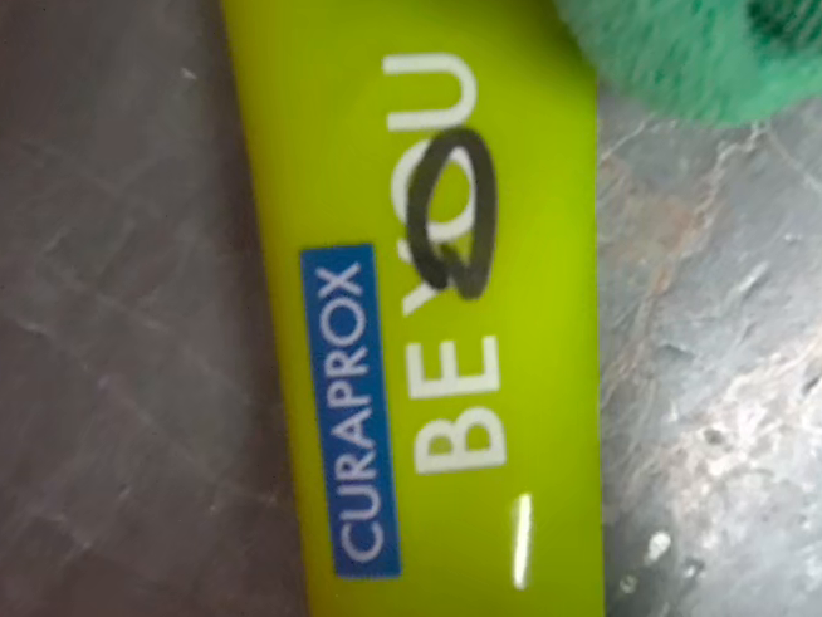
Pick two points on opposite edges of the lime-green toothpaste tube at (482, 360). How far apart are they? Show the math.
Real size ~ 3.4 cm
Endpoints: (283, 390), (596, 343)
Size in pixels = sqrt((596 - 283)**2 + (390 - 343)**2) = 317 px
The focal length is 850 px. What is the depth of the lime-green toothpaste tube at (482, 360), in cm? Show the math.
Distance from the camera = focal length * real size / size in pixels = 850 * 3.4 / 317 = 9.1 cm
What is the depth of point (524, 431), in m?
0.090
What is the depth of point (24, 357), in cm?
10.6
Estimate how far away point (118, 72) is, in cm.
10.2
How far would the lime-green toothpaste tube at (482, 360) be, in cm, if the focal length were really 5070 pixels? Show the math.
Distance from the camera = focal length * real size / size in pixels = 5070 * 3.4 / 317 = 54.4 cm
